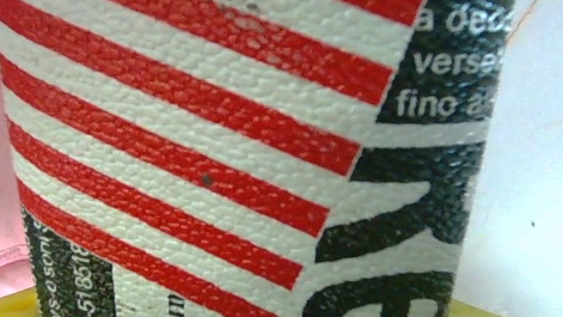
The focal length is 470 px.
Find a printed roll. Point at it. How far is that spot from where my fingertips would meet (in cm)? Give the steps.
Where the fingertips would meet: pixel (231, 310), depth ≈ 9.4 cm
Printed roll: pixel (246, 151), depth ≈ 5.6 cm
Forward = object depth − fingertip depth = 5.6 − 9.4 = -3.8 cm
Right of the fingertips ≈ 0.1 cm
Down from the fingertips ≈ -3.3 cm
Total distance = √(forward² + right² + down²) = √((-3.8)² + 0.1² + (-3.3)²) = 5.0 cm
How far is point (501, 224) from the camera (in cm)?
16.3
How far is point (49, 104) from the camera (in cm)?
5.9
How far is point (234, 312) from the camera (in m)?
0.063
